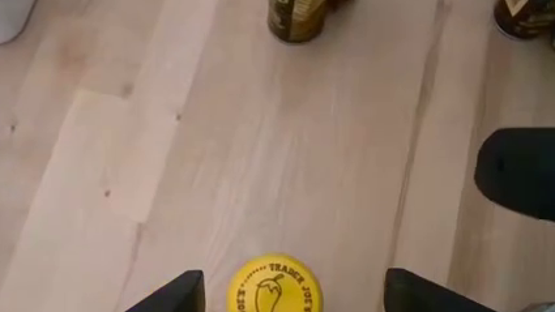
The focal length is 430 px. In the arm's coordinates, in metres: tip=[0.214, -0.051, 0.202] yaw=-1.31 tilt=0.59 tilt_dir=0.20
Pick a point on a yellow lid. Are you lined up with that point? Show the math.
Yellow lid: pixel (273, 303)
Going straight down, the gripper lands at: (263, 306)
Offset right in the picture ≈ 0.006 m
Offset up in the picture ≈ 0.002 m
Picture right, in the arm's axes = (cos(yaw), sin(yaw)) = (cos(-1.31), sin(-1.31)) = (0.258, -0.966)
Picture up, in the arm's axes = (-sin(yaw), cos(yaw)) = (0.966, 0.258)
Move = offset right × picture right + offset up × picture up = 0.006 × (0.258, -0.966) + 0.002 × (0.966, 0.258) = (0.003, -0.005) m
Target = tip + move = (0.214, -0.051) + (0.003, -0.005) = (0.217, -0.056) m
Length of the move = √(0.003² + (-0.005)²) = 0.006 m
Lined up (within 0.02 m)? 0.006 < 0.02, so yes
